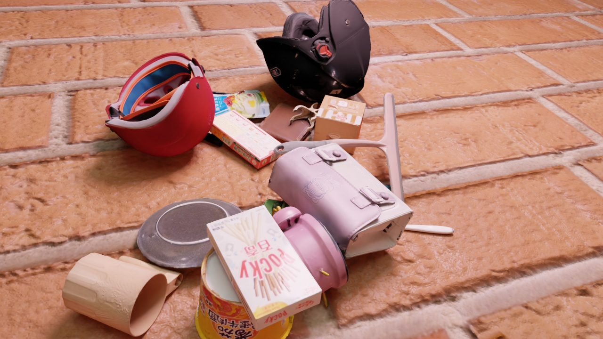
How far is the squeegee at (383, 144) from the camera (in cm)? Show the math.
Edges: (273, 149), (399, 149)
True size ~ 24.3 cm
Size in the image = 399 - 273 = 126 px
Focal length ~ 430 px
Distance = focal length * true size / size in the image = 430 * 24.3 / 126 = 82.9 cm
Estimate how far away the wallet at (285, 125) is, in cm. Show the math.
Edges: (259, 123), (314, 123)
True size ~ 12.2 cm
Size in the image = 314 - 259 = 55 px
Distance = focal length * true size / size in the image = 430 * 12.2 / 55 = 95.4 cm
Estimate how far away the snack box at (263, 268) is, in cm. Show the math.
Edges: (239, 213), (291, 315)
True size ~ 14.1 cm
Size in the image = sqrt((291 - 239)**2 + (315 - 213)**2) = 114 px
Distance = focal length * true size / size in the image = 430 * 14.1 / 114 = 53.2 cm
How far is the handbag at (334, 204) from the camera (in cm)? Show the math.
Edges: (288, 151), (393, 246)
True size ~ 23.1 cm
Size in the image = sqrt((393 - 288)**2 + (246 - 151)**2) = 142 px
Distance = focal length * true size / size in the image = 430 * 23.1 / 142 = 70.0 cm
